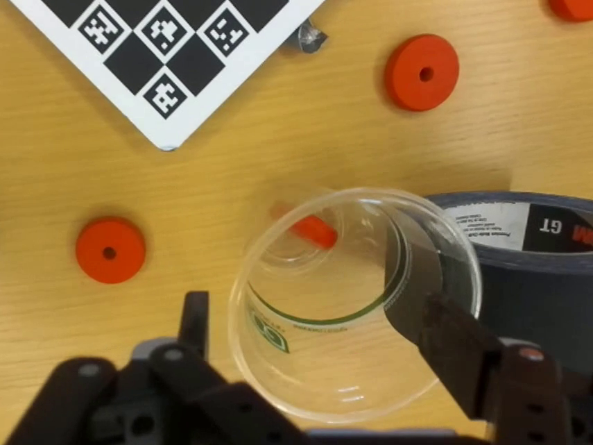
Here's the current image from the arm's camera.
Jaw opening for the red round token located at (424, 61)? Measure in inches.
1.5
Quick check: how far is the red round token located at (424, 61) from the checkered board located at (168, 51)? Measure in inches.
5.0
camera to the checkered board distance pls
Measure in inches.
9.1
